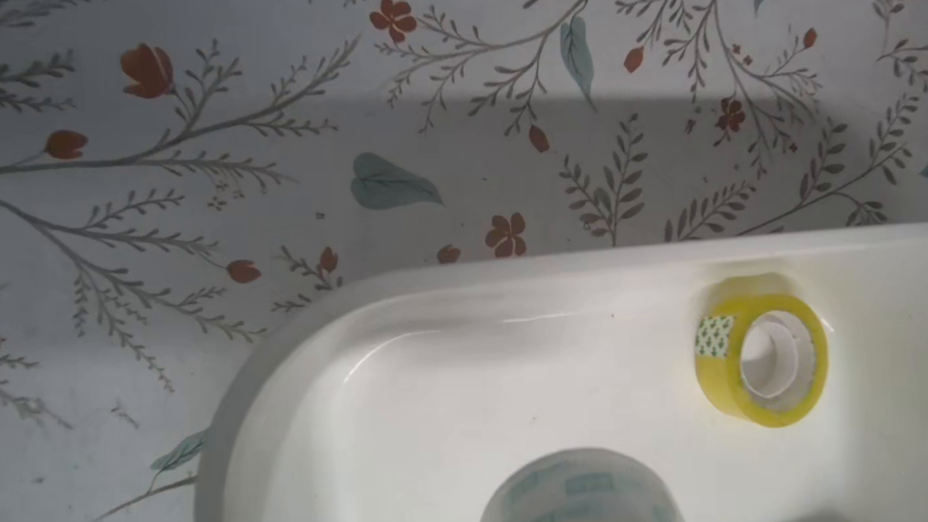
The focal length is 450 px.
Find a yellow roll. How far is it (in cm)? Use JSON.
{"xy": [776, 405], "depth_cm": 17.5}
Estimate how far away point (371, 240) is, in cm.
16.0
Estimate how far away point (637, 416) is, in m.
0.180
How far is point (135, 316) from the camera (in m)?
0.146
